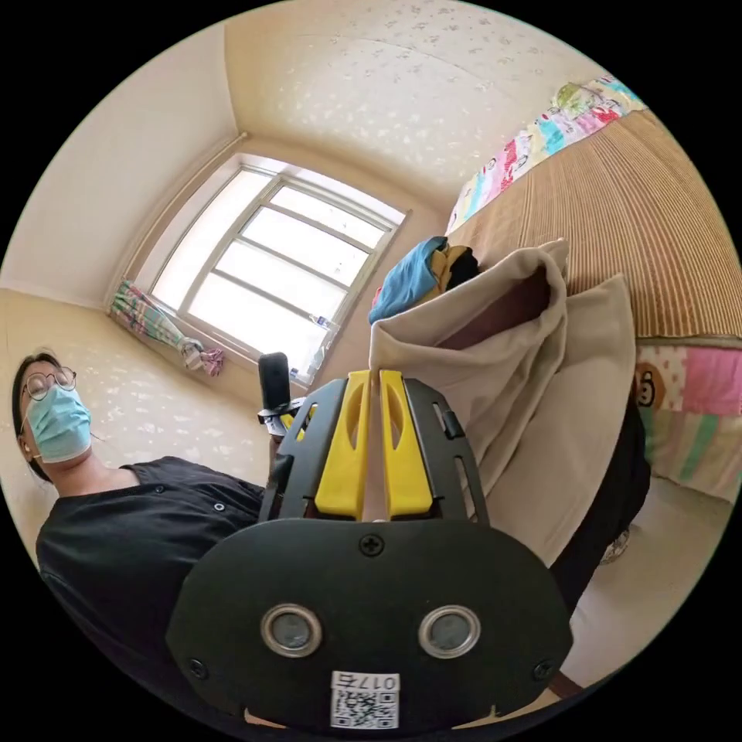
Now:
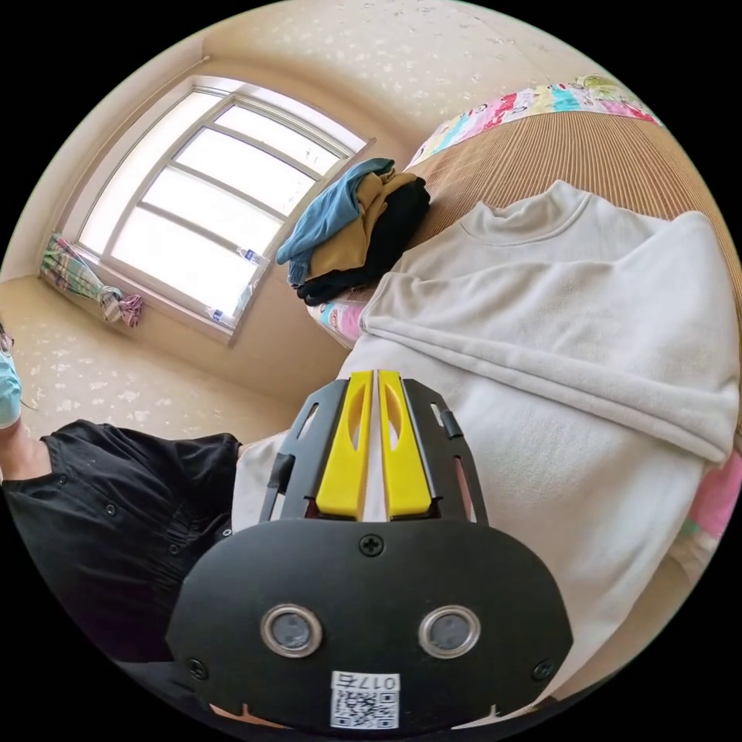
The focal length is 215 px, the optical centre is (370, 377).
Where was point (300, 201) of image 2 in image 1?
[358, 272]
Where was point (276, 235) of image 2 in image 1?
[342, 302]
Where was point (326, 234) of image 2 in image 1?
[413, 299]
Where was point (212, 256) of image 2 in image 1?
[286, 321]
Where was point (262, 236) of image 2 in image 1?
[329, 304]
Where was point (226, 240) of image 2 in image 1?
[297, 308]
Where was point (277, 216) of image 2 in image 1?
[339, 286]
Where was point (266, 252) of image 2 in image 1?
[334, 318]
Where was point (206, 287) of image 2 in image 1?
[282, 348]
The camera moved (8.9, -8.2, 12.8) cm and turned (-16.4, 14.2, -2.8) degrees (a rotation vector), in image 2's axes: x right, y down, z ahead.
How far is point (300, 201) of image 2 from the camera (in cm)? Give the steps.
In image 1: (358, 272)
Lens distortion: too large to triangulate
Depth ≈ 125.3 cm
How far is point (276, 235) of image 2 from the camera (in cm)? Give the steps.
In image 1: (342, 302)
Lens distortion: too large to triangulate
Depth ≈ 126.5 cm
